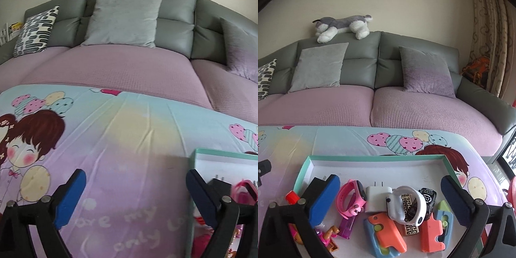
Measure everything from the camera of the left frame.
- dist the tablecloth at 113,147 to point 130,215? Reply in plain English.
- The direct distance between the tablecloth at 113,147 and point 130,215 works out to 10.9 centimeters.
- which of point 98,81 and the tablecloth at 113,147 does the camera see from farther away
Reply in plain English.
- Between point 98,81 and the tablecloth at 113,147, the object deeper in the scene is point 98,81.
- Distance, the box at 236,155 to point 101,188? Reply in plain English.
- distance from the box at 236,155 to point 101,188 is roughly 23.1 centimeters
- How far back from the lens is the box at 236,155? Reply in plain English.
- The box at 236,155 has a depth from the camera of 18.4 centimeters.
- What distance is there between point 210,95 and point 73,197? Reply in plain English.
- Point 73,197 lies at a distance from point 210,95 of about 50.3 centimeters.
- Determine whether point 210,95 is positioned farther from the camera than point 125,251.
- Yep
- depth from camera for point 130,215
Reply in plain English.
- Point 130,215 has a depth from the camera of 15.4 centimeters.
